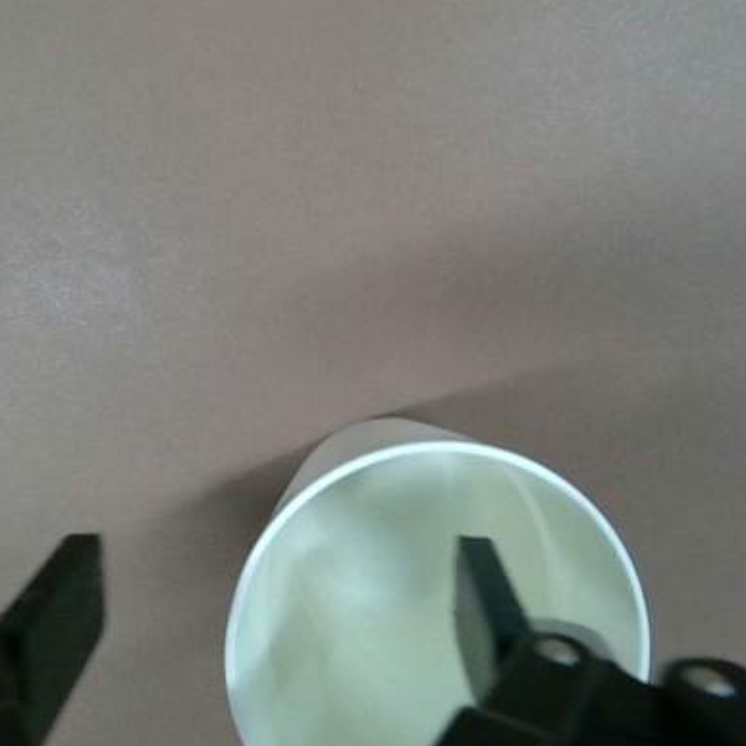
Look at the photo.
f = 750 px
Relative to the gripper, how far over to the left or right is the cup at x=367, y=627?
A. 22 millimeters left B. 22 millimeters right
B

wrist camera: gripper needs up or down to point at the cup at x=367, y=627?
A. up B. down
B

Project the fingertip-to-cup at x=367, y=627 vector onto the approach axis: how long is it?
A. 19 millimeters B. 39 millimeters
B

